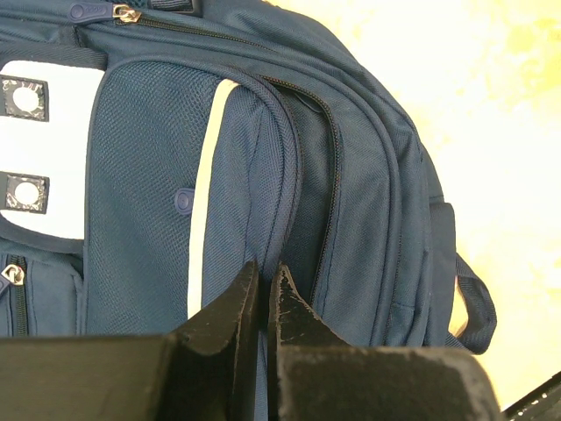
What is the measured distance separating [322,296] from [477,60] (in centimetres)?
20.6

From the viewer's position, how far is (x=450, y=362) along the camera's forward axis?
2.9 cm

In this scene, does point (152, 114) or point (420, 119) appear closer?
point (152, 114)

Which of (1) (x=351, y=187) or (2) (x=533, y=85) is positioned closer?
(1) (x=351, y=187)

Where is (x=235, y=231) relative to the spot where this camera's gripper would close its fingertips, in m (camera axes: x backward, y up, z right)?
(-0.005, 0.015, -0.014)

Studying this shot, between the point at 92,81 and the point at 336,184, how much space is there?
6.83 inches

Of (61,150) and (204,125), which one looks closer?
(204,125)

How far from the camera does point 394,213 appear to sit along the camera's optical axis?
194 mm

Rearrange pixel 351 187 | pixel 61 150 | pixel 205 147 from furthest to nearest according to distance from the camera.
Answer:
pixel 61 150 → pixel 351 187 → pixel 205 147

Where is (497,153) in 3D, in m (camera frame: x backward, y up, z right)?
(-0.248, 0.042, 0.161)

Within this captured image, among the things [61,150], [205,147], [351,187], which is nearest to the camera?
[205,147]

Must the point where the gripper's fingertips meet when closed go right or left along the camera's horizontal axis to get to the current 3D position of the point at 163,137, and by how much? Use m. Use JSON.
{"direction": "left", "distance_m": 0.055}

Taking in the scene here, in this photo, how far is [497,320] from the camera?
26.3 centimetres

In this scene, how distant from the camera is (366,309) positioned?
0.630 ft

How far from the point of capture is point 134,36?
0.211 meters

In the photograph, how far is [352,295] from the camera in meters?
0.189

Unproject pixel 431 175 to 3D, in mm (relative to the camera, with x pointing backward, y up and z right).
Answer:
(-233, 24, 105)

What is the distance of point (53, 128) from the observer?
8.84 inches

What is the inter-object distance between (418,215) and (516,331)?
154 millimetres

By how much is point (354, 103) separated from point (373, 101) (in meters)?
0.014

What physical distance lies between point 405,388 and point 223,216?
134 mm

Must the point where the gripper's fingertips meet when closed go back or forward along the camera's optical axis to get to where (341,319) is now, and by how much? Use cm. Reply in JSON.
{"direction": "forward", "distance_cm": 3.9}

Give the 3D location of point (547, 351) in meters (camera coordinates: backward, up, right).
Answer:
(-0.263, -0.113, 0.211)

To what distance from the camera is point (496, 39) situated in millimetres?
239

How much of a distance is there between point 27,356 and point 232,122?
0.138 metres

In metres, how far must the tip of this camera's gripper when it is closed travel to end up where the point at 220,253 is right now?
0.024

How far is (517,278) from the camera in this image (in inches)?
10.15
